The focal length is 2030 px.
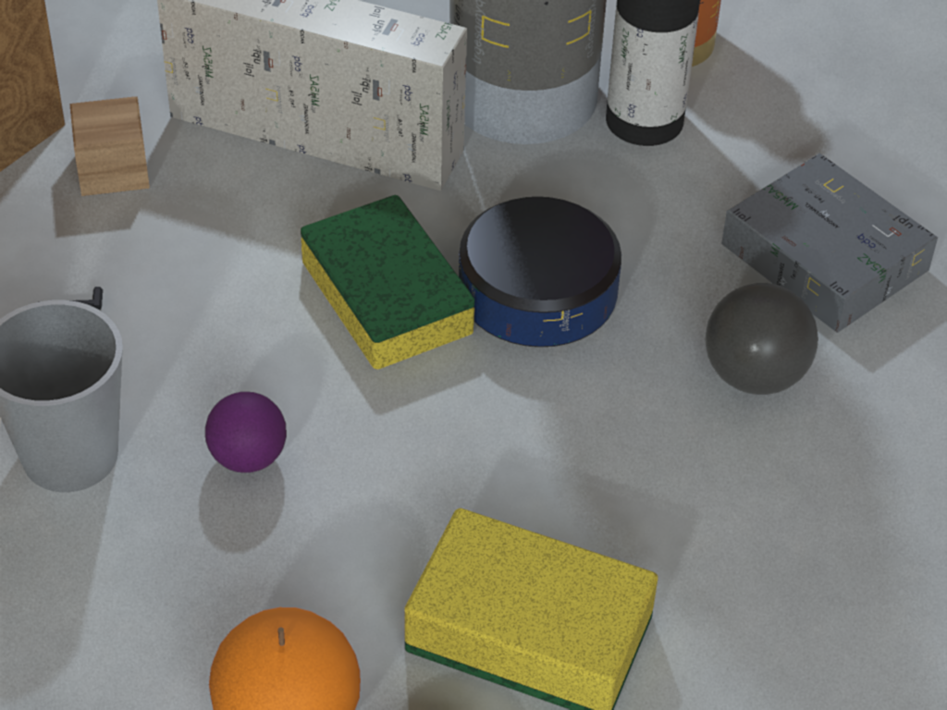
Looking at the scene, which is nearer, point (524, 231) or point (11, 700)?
point (11, 700)

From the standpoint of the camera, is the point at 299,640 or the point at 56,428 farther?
the point at 56,428

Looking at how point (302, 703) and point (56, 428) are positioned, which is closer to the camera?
point (302, 703)

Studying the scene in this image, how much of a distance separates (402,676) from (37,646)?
16.8 cm

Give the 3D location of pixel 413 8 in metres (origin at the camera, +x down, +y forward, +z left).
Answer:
(-0.212, 1.248, 0.037)

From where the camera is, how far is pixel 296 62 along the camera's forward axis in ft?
3.633

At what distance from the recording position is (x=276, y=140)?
45.53 inches

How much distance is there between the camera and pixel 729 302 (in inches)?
40.05

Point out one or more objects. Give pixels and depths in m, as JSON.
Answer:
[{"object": "can", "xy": [540, 271], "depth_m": 1.049}, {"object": "cup", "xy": [58, 369], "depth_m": 0.994}]

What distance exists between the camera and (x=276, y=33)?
1.098m

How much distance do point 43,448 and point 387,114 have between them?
0.919 ft

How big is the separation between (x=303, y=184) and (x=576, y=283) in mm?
186

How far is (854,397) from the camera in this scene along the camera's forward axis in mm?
1043

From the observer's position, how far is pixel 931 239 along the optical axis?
1084mm

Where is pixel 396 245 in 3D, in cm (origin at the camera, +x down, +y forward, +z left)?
(-5.8, 107.1, 4.1)

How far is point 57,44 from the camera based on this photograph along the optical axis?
1.217m

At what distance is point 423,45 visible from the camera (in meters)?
1.083

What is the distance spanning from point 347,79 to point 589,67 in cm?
14.2
